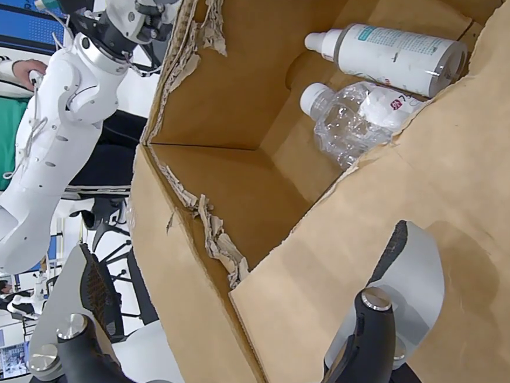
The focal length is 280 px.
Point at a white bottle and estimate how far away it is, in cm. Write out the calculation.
Pixel: (406, 60)
Edge pixels: (379, 82), (389, 29)
Size in pixels = sqrt((389 - 379)^2 + (82 - 29)^2) = 54 px
True size ≈ 4.1 cm
Depth = focal length * true size / size in pixels = 280 * 4.1 / 54 = 21.3 cm
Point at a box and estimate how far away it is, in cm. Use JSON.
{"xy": [257, 245], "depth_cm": 26.5}
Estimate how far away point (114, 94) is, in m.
0.446
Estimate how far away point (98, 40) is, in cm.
37.0
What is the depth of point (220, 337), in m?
0.216
